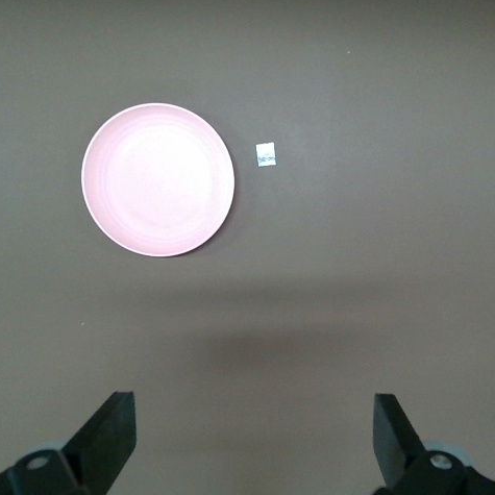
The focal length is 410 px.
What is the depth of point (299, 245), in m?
0.56
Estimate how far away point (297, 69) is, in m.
0.54
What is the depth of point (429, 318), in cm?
57.8
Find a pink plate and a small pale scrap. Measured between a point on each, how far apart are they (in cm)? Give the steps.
Pink plate: pixel (156, 169), depth ≈ 54.0 cm
Small pale scrap: pixel (265, 150), depth ≈ 54.8 cm
Gap across the image ≈ 14.7 cm
Depth gap = 54.8 - 54.0 = 0.8 cm
Total distance = √(gap across the image² + depth gap²) = √(14.7² + 0.8²) = 14.7 cm
